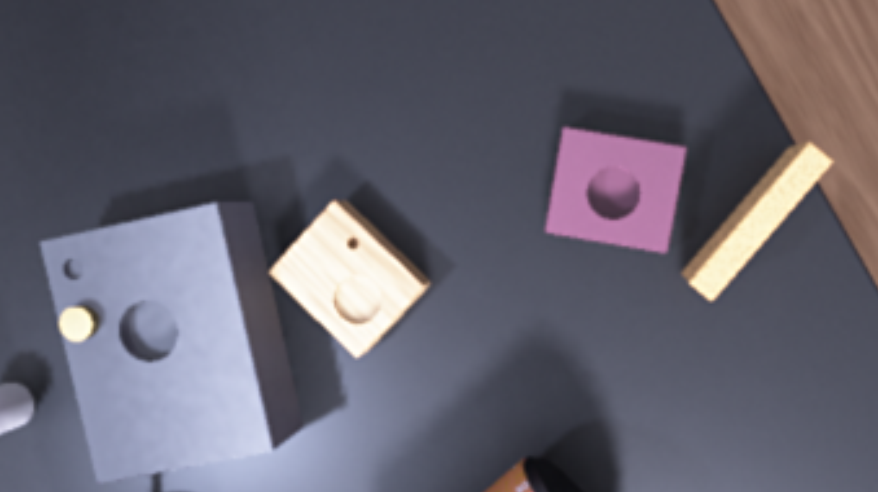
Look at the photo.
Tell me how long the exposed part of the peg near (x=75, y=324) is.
0.3 inches
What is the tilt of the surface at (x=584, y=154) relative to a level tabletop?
0°
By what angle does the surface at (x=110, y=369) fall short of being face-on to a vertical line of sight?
0°
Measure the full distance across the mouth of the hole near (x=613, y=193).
1.0 inches
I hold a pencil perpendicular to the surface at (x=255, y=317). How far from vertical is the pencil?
89°
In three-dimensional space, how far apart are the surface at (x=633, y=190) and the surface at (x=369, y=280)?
5.5 inches
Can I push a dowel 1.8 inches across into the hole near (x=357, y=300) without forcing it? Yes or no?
no
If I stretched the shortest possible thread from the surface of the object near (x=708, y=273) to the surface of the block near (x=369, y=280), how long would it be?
5.0 inches
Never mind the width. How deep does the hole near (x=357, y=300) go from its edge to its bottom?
0.2 inches
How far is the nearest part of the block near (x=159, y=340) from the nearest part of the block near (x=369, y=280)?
0.3 inches
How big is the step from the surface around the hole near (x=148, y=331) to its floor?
0.4 inches
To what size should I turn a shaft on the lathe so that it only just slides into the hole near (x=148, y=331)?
1.2 inches
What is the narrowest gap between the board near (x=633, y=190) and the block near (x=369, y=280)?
2.6 inches
